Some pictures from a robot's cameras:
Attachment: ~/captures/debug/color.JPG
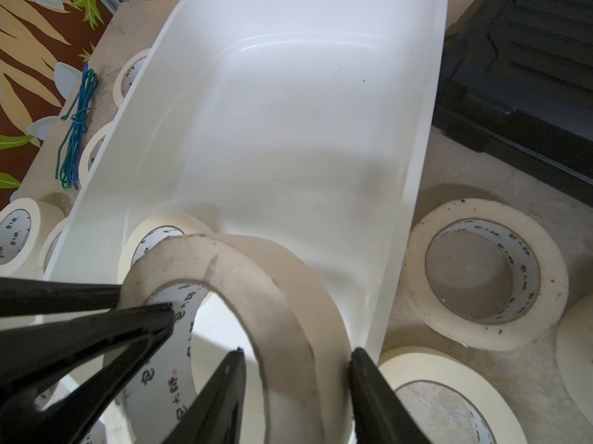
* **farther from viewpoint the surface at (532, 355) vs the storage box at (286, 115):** storage box at (286, 115)
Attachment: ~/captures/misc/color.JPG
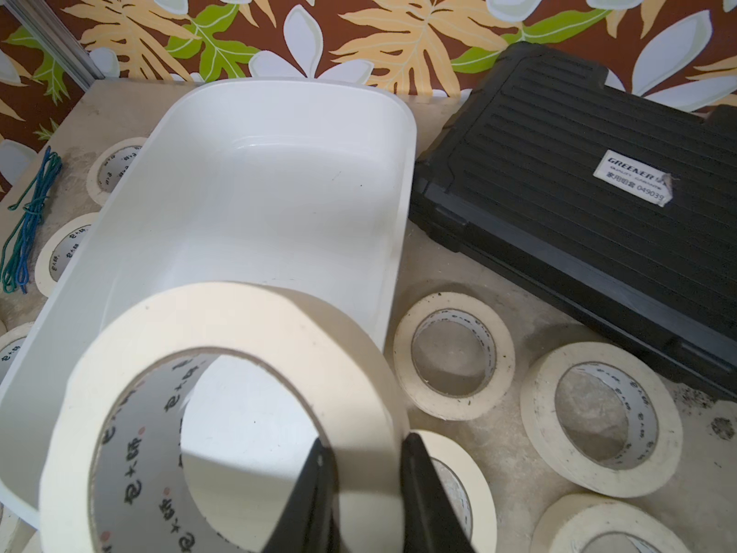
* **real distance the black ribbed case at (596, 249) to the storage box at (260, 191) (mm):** 404
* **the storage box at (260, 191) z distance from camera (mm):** 442
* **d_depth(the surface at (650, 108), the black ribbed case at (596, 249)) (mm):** 60
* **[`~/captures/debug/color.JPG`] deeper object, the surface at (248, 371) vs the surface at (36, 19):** surface at (36, 19)
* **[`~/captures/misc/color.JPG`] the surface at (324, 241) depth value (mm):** 401
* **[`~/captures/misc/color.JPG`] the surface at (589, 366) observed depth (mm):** 302
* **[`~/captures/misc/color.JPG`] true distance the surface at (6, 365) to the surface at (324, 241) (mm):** 391
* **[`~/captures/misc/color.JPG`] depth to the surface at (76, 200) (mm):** 473
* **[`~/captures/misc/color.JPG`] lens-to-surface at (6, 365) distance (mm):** 353
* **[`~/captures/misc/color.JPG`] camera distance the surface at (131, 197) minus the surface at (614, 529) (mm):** 116
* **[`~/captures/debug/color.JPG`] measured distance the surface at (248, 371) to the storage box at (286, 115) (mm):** 288
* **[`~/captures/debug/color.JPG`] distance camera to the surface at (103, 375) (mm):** 103
